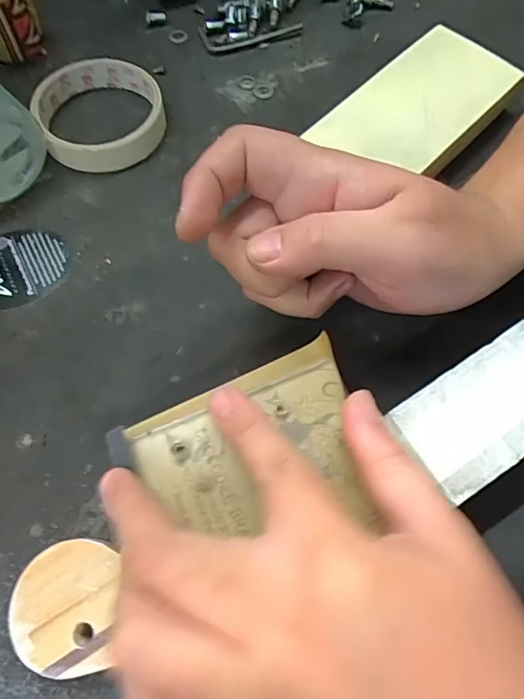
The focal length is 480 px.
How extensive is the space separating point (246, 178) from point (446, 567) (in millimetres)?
166

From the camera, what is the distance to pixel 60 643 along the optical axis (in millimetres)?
198

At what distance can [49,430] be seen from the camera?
0.821ft

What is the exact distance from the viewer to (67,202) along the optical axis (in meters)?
0.311

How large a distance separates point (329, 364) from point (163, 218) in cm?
14.8

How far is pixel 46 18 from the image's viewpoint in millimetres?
380

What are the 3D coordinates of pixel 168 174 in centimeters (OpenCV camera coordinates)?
(-6.2, -11.5, 31.8)

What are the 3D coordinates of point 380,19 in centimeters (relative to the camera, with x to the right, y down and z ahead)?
(9.7, -27.1, 39.6)

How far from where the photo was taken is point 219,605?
152mm

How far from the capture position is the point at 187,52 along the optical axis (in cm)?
37.3

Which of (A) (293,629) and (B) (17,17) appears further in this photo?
(B) (17,17)

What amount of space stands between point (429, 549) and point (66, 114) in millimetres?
347

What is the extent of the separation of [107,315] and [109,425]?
6.6 centimetres

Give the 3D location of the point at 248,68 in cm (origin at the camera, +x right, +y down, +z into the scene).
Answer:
(-1.0, -21.4, 36.8)

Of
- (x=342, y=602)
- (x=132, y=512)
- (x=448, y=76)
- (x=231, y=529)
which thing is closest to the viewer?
(x=342, y=602)

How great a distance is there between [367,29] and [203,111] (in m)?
0.159

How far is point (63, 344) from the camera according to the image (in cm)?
27.2

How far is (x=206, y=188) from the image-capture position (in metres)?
0.195

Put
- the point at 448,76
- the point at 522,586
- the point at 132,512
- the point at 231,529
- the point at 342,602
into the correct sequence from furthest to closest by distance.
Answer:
the point at 448,76
the point at 522,586
the point at 231,529
the point at 132,512
the point at 342,602

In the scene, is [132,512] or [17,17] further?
[17,17]

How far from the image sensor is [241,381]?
235 mm

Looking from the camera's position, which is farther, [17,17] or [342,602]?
[17,17]

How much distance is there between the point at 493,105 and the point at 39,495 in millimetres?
355
